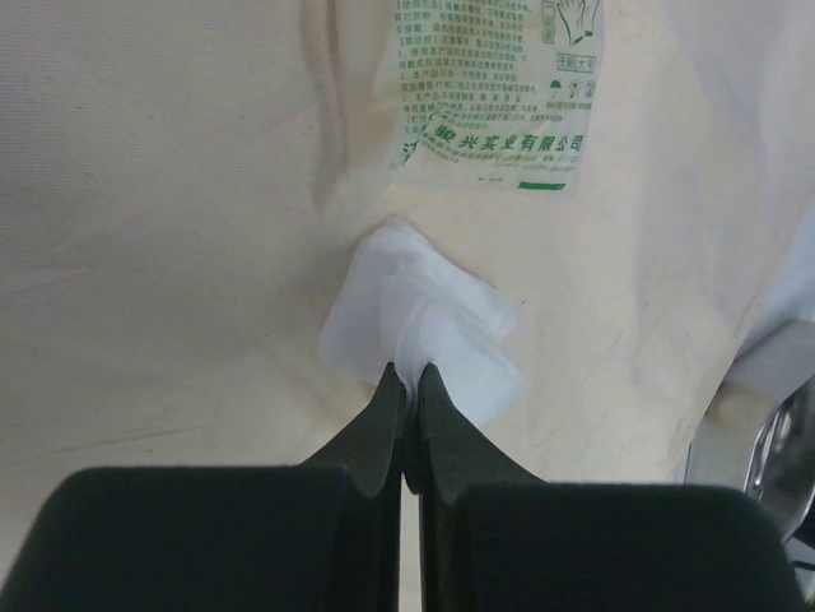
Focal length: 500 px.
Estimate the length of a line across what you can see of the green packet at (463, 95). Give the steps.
Real size ≈ 7.8 cm
Endpoints: (340, 95), (595, 95)
Size in the image = 595 − 340 = 255 px
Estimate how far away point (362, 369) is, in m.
0.167
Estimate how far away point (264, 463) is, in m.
0.167
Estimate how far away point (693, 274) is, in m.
0.280
